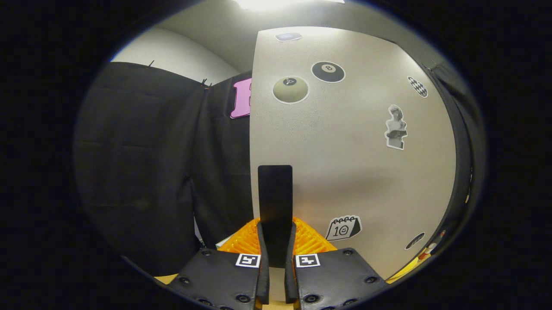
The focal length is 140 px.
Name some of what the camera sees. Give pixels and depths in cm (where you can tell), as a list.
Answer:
- small checkered sticker (418, 86)
- statue-figure sticker (395, 127)
- shoe cabinet door (344, 164): 14.4 cm
- calendar sticker (343, 227): 14.3 cm
- round beige ball sticker (290, 90): 15.4 cm
- flat black handle (275, 189): 12.2 cm

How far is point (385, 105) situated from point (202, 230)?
111.5 centimetres

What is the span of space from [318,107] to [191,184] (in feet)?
3.011

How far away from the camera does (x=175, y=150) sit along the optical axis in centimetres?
70.5

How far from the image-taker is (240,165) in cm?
71.2

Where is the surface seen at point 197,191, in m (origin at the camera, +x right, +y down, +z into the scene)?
(-0.528, 0.227, 0.783)

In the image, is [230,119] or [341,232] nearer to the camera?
[341,232]

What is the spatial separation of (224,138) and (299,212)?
2.397ft

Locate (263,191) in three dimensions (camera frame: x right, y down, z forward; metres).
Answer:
(-0.014, 0.031, 0.122)

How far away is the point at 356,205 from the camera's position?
0.141 m

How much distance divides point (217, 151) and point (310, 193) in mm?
751

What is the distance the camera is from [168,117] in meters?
0.638

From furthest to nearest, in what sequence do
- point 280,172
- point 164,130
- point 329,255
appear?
point 164,130 > point 280,172 > point 329,255

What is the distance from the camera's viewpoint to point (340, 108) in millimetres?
145

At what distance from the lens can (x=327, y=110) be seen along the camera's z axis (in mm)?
148

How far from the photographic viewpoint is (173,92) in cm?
63.0

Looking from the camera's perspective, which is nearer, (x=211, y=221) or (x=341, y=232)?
(x=341, y=232)

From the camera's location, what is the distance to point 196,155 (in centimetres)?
80.6
